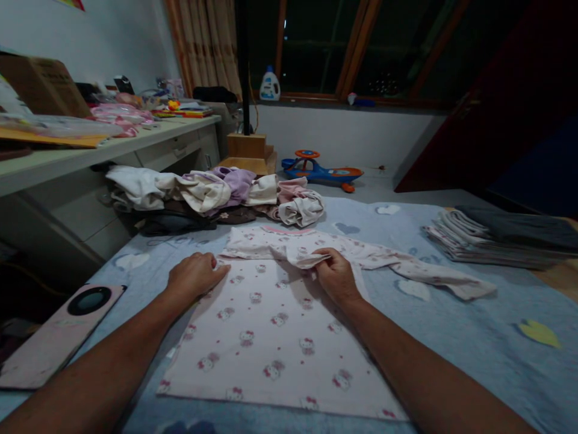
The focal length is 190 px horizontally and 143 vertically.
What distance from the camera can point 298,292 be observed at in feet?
1.232

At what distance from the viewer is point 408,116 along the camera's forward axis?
1815 millimetres

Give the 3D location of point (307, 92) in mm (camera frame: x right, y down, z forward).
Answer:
(166, -1555, 1754)

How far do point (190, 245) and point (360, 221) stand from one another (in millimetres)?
512

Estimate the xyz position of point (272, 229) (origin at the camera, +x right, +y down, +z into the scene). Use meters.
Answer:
(-0.050, 0.046, 0.531)

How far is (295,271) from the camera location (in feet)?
1.373

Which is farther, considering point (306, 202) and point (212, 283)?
point (306, 202)

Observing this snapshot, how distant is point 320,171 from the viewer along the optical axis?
76.64 inches

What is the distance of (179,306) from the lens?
0.269 metres

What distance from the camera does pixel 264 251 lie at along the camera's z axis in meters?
0.442

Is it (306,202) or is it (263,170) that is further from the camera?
(263,170)

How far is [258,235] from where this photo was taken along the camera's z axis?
0.505 metres

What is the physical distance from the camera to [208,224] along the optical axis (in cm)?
49.8

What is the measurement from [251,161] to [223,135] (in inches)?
21.20

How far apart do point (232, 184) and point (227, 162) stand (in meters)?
0.466

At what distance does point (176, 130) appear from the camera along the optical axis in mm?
664

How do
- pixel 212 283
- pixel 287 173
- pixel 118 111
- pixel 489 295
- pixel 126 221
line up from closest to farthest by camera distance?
pixel 212 283, pixel 489 295, pixel 126 221, pixel 118 111, pixel 287 173

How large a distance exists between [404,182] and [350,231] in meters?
1.841

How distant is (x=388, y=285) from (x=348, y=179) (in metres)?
1.693

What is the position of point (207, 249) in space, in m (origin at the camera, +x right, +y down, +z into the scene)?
(-0.200, 0.107, 0.444)

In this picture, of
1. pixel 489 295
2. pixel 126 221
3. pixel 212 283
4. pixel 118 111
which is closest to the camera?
pixel 212 283

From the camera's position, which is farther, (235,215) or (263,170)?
(263,170)

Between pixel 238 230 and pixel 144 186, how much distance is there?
0.830 feet
